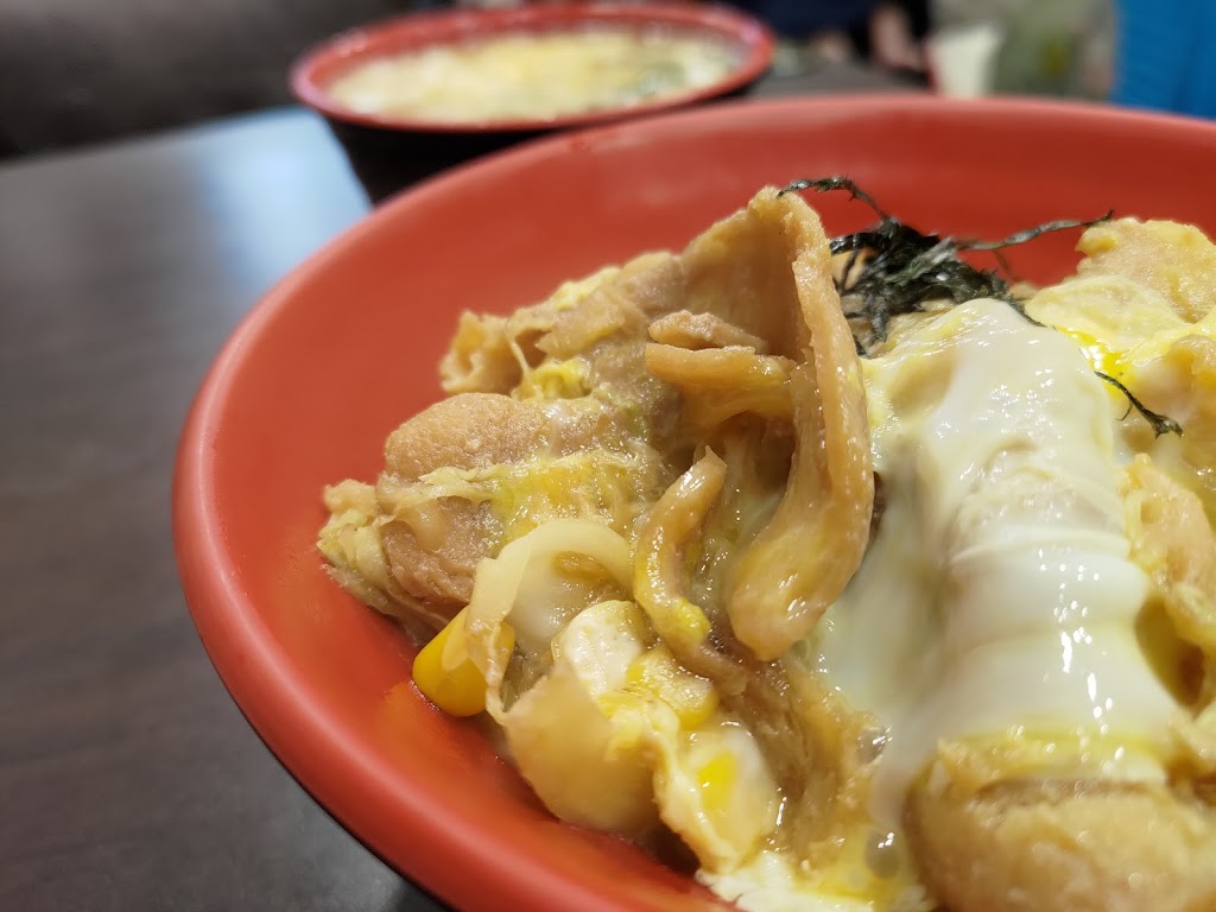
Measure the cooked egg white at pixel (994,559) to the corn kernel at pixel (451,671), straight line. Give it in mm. 55
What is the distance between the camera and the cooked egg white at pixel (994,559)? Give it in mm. 127
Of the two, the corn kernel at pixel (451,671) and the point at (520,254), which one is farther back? point at (520,254)
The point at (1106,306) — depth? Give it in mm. 154
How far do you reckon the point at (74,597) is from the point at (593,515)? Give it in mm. 102
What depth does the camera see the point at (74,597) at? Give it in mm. 214
